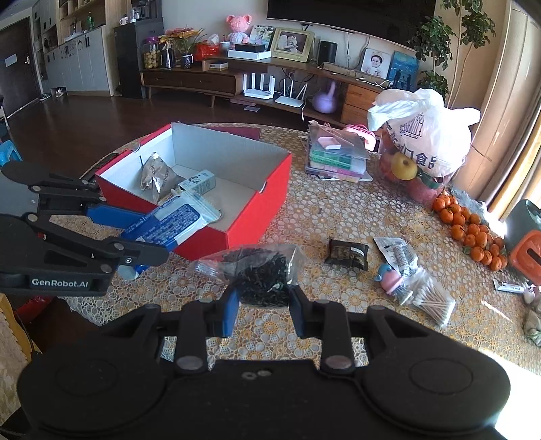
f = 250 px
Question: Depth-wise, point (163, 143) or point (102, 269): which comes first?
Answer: Point (102, 269)

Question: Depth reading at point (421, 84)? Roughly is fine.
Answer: 125 centimetres

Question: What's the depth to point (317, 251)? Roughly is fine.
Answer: 41 centimetres

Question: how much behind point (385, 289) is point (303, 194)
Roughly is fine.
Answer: 15 centimetres

